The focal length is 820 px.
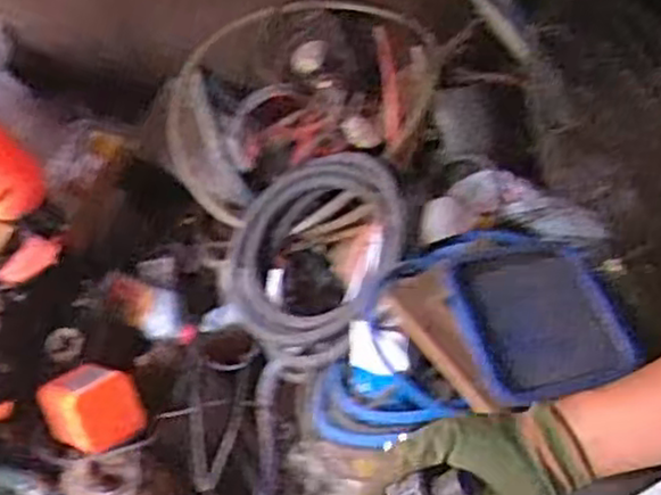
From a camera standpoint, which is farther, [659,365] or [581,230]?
[581,230]

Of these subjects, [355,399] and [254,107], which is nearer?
[355,399]

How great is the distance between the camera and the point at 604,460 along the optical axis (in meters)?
0.573

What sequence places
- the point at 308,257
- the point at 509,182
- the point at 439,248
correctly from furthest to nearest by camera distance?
the point at 308,257 > the point at 509,182 > the point at 439,248

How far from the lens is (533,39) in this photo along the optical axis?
1285mm

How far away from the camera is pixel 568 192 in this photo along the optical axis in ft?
4.461

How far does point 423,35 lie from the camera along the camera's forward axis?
1668 millimetres

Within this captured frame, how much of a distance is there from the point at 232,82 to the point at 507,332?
0.988 m

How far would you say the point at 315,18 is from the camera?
1.616 meters

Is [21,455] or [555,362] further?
[21,455]

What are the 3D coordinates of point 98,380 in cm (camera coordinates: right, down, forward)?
(-39.2, 22.5, 138.1)

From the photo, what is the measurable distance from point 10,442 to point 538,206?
968 millimetres

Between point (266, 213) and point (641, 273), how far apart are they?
0.629 meters

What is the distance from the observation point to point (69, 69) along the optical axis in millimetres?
1860

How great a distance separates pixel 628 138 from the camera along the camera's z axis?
1.370 m

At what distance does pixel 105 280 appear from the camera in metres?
1.622

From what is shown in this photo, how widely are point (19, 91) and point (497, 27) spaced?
3.169 feet

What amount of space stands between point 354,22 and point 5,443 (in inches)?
39.09

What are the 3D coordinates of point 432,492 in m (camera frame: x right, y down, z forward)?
(0.075, 0.180, 0.605)

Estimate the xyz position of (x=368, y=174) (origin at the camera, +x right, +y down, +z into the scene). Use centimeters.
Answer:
(6.2, -11.9, 135.4)

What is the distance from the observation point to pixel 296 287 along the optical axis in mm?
1550

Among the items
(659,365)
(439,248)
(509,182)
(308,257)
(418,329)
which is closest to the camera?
(659,365)

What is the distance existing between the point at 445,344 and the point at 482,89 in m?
0.563
